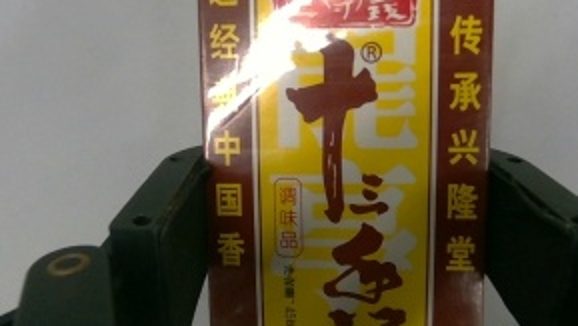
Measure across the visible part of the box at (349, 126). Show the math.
Actual size ≈ 5.3 cm
Endpoints: (205, 126), (489, 126)
Size in the image = 489 − 205 = 284 px
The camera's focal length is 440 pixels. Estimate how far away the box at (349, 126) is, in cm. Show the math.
Distance from the camera = focal length × actual size / size in the image = 440 × 5.3 / 284 = 8.2 cm
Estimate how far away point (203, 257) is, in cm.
8.2
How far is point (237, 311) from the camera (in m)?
0.09
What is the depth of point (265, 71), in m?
0.09
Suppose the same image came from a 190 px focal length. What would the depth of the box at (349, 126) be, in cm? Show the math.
Distance from the camera = focal length × actual size / size in the image = 190 × 5.3 / 284 = 3.5 cm
